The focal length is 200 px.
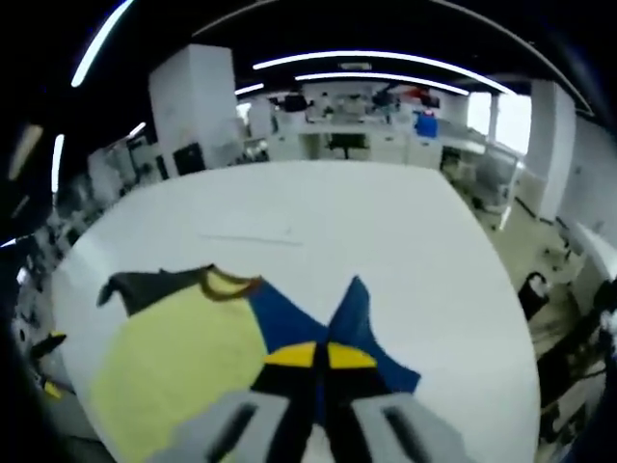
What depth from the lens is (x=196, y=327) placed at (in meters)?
0.265

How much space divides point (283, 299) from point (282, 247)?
0.135m

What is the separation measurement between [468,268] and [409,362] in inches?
9.21

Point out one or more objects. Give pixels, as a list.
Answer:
- blue sleeve (352, 313)

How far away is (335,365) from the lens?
0.086m

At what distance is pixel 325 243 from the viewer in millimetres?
408

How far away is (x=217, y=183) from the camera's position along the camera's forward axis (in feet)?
2.636

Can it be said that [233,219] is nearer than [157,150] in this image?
Yes

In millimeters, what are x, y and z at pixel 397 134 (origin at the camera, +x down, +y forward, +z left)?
(-1217, 1759, -853)

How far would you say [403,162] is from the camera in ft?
6.298

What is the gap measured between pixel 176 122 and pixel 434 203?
3.050 meters

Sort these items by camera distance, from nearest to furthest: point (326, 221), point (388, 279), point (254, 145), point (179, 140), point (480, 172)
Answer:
point (388, 279), point (326, 221), point (480, 172), point (179, 140), point (254, 145)

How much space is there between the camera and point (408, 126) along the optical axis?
1.747 m

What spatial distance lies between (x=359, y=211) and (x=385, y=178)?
10.86 inches

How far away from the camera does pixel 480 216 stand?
68.20 inches

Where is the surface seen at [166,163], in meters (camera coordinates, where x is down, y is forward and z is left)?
(-1.325, 2.257, 2.280)

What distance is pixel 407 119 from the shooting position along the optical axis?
1690mm

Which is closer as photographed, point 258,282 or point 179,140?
point 258,282
